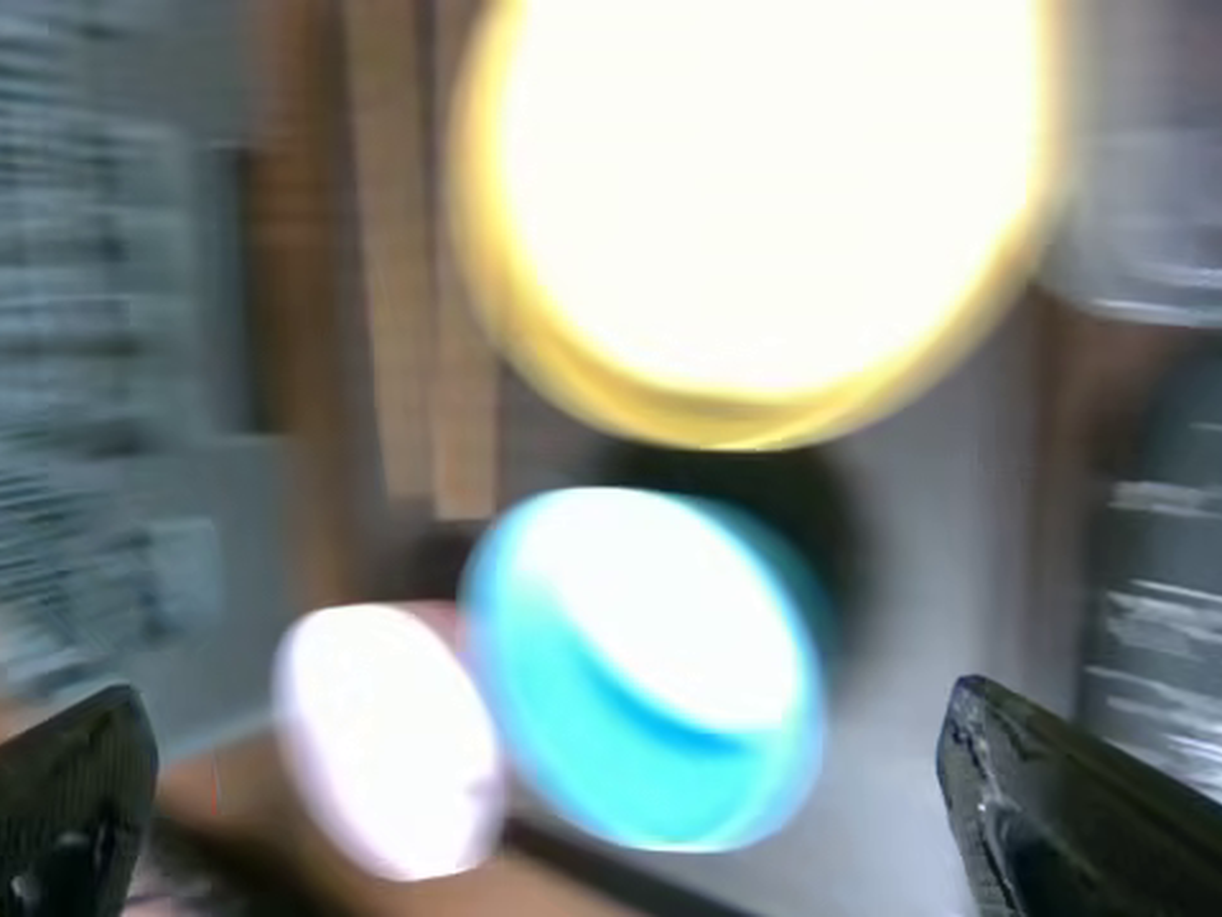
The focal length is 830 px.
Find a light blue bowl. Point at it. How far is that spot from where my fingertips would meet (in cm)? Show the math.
Where the fingertips would meet: pixel (527, 758), depth ≈ 9.5 cm
Light blue bowl: pixel (665, 780), depth ≈ 29.0 cm
Ahead = object depth − fingertip depth = 29.0 − 9.5 = 19.5 cm
Right of the fingertips ≈ 4.8 cm
Down from the fingertips ≈ 8.0 cm
Straight-line distance = √(ahead² + right² + down²) = √(19.5² + 4.8² + 8.0²) = 21.6 cm
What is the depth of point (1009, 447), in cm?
22.6
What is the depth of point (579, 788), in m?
0.29
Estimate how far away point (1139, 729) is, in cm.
21.8
